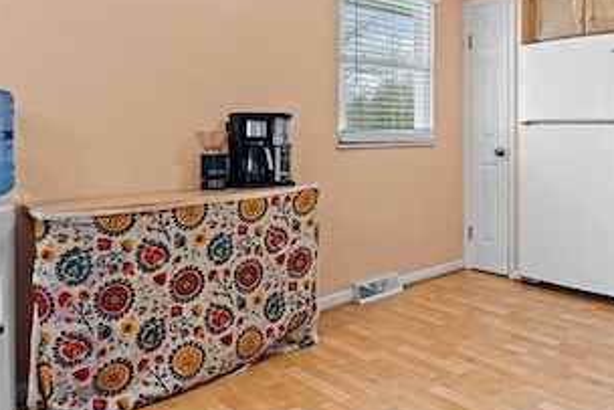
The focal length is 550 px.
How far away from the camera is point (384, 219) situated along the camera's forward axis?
3.71 metres

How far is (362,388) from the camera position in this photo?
8.09ft

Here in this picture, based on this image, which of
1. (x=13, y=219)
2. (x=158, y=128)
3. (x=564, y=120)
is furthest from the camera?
(x=564, y=120)

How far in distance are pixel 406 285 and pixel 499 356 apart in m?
1.24

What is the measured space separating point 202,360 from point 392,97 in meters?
2.01

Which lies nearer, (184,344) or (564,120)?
(184,344)

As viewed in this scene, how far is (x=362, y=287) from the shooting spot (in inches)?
140

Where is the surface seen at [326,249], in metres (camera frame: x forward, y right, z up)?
(3.44, 0.15, -0.25)

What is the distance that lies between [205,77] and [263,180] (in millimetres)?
601

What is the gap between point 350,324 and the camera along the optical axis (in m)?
3.21

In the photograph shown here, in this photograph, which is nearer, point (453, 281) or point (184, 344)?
point (184, 344)

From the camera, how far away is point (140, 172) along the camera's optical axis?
9.07ft

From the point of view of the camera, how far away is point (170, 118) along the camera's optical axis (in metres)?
2.81

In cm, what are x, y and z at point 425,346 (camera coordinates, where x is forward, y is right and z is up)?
(283, 62, -71)

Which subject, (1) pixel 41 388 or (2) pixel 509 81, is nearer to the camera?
(1) pixel 41 388

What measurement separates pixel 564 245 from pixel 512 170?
0.66 metres

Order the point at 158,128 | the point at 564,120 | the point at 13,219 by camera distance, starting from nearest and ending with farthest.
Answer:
the point at 13,219
the point at 158,128
the point at 564,120

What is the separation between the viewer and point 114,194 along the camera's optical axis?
8.85ft

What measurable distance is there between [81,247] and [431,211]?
7.80 feet

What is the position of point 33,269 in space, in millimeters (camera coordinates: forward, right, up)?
(2441, -998, -220)

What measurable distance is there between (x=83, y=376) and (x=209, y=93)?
134 centimetres

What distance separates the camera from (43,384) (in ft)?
7.84

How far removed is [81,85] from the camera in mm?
2575
